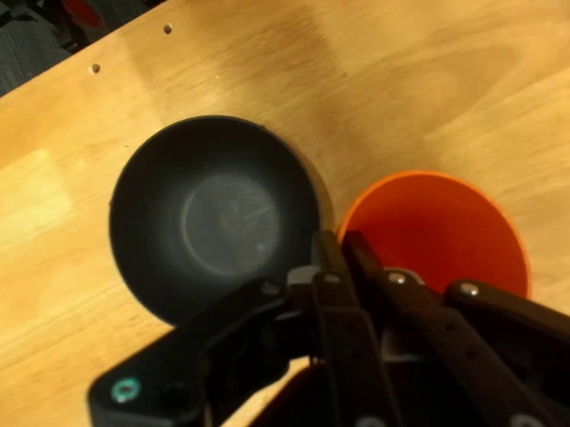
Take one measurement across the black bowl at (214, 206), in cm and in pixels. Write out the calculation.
Real size: about 17.0 cm
Edge pixels: (113, 250), (305, 170)
Size in the image = sqrt((305 - 113)^2 + (250 - 170)^2) = 208 px
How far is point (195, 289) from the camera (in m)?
0.39
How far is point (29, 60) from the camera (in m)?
1.29
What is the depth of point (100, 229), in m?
0.43
